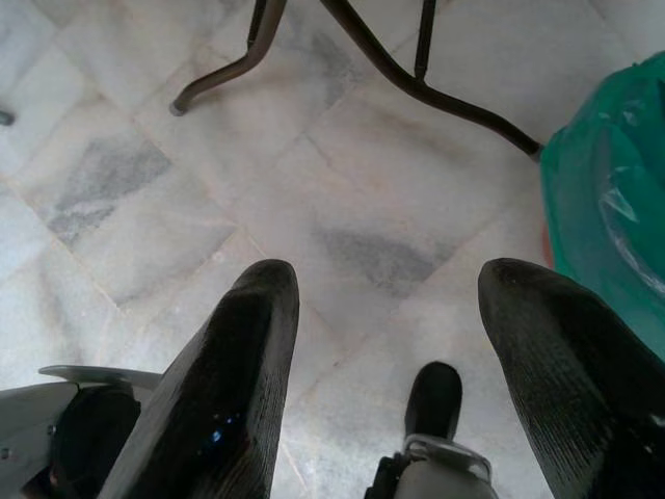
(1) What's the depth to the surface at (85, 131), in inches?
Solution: 32.8 inches
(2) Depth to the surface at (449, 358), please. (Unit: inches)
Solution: 24.7 inches
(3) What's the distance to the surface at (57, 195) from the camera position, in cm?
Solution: 81.2 centimeters
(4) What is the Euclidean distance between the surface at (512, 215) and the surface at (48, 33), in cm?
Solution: 101.2 centimeters
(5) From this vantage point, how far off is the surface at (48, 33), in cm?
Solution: 90.0 centimeters
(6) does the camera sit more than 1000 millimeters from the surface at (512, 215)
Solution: nope
